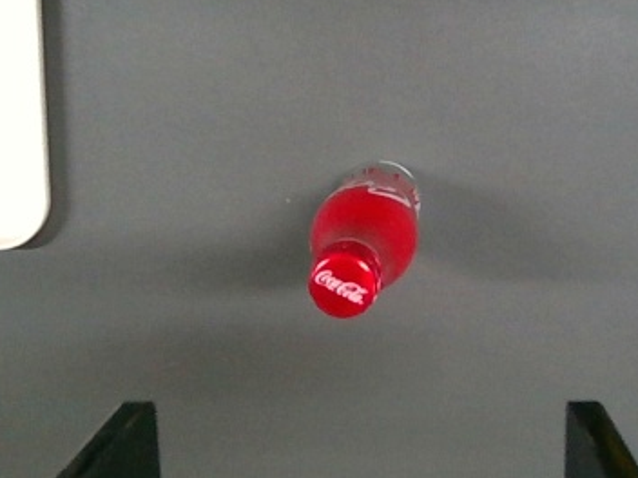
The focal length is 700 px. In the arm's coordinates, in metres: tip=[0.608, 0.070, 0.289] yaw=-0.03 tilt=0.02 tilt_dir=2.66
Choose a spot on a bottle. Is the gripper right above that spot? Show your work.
Bottle: pixel (363, 232)
Going straight down, the gripper lands at: (381, 275)
Error right in the picture: about -0.008 m
Error up in the picture: about 0.013 m
Picture right, in the arm's axes = (cos(yaw), sin(yaw)) = (cos(-0.03), sin(-0.03)) = (1.000, -0.030)
Picture up, in the arm's axes = (-sin(yaw), cos(yaw)) = (0.030, 1.000)
Move = error right * picture right + error up * picture up = -0.008 * (1.000, -0.030) + 0.013 * (0.030, 1.000) = (-0.008, 0.013) m
Target = tip + move = (0.608, 0.070) + (-0.008, 0.013) = (0.600, 0.083) m
Length of the move = sqrt((-0.008)^2 + 0.013^2) = 0.015 m
Lined up (within 0.02 m)? 0.015 < 0.02, so yes
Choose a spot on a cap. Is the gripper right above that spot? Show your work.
Cap: pixel (347, 272)
Going straight down, the gripper lands at: (381, 275)
Error right in the picture: about -0.013 m
Error up in the picture: about 0.004 m
Picture right, in the arm's axes = (cos(yaw), sin(yaw)) = (cos(-0.03), sin(-0.03)) = (1.000, -0.030)
Picture up, in the arm's axes = (-sin(yaw), cos(yaw)) = (0.030, 1.000)
Move = error right * picture right + error up * picture up = -0.013 * (1.000, -0.030) + 0.004 * (0.030, 1.000) = (-0.013, 0.004) m
Target = tip + move = (0.608, 0.070) + (-0.013, 0.004) = (0.595, 0.074) m
Length of the move = sqrt((-0.013)^2 + 0.004^2) = 0.014 m
Lined up (within 0.02 m)? 0.014 < 0.02, so yes
